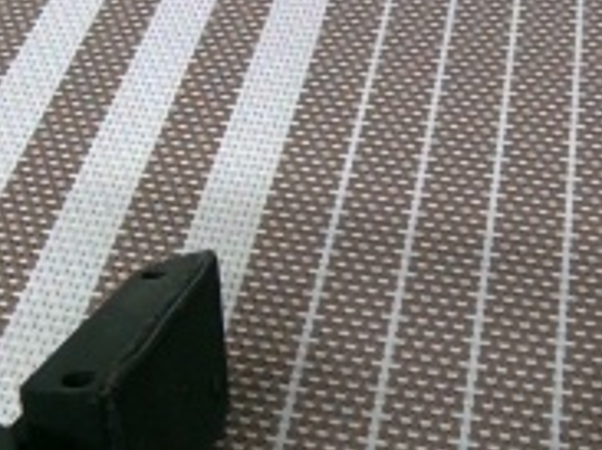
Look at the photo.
### closest to cam between the striped placemat at pixel (x=491, y=96) and the spot at pixel (x=90, y=11)? Reply in plain English.
That would be the striped placemat at pixel (x=491, y=96).

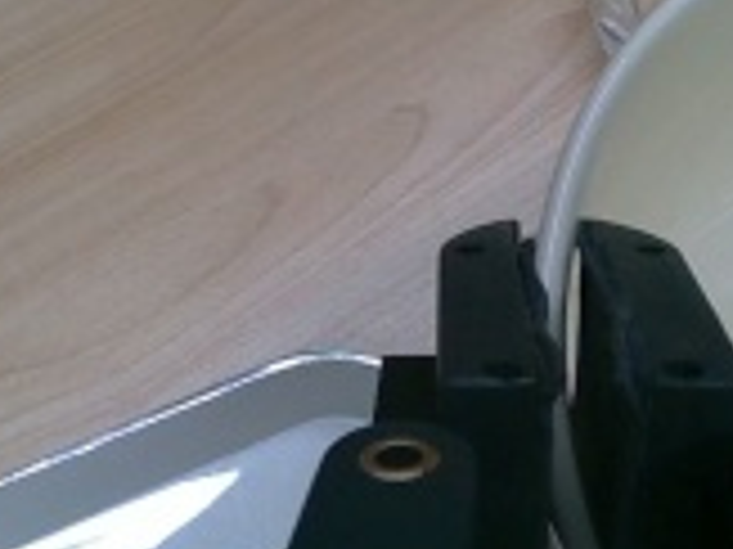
### closest to cam between the spot at pixel (x=649, y=452) and the spot at pixel (x=726, y=267)? Reply in plain English.
That would be the spot at pixel (x=649, y=452).

